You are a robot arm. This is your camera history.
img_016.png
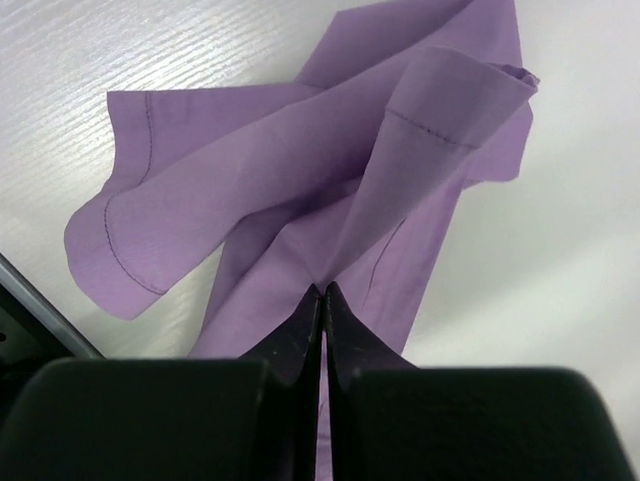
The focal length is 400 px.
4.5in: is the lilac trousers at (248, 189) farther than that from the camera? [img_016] yes
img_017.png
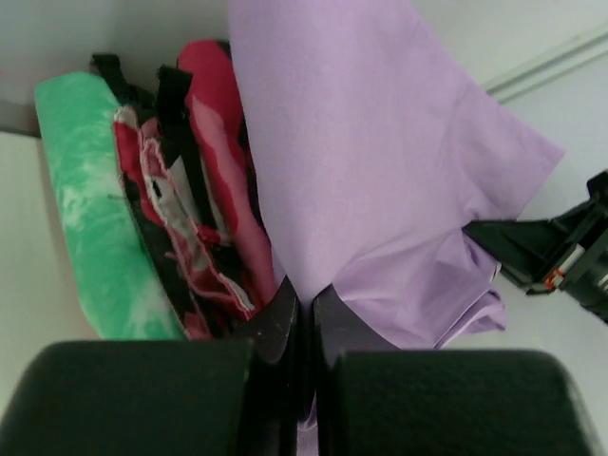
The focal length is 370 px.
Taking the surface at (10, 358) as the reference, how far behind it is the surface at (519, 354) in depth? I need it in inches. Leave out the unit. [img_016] 2.9
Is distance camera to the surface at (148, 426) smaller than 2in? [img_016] yes
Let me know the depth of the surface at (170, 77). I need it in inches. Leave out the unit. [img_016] 7.9
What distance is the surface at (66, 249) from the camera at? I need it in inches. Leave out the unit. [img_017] 8.8
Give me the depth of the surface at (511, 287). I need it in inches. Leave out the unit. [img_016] 11.0
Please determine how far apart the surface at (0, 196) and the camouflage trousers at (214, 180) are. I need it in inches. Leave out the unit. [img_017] 5.0
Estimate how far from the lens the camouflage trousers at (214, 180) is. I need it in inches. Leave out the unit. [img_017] 7.4
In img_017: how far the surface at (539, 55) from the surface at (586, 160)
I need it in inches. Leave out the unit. 5.5
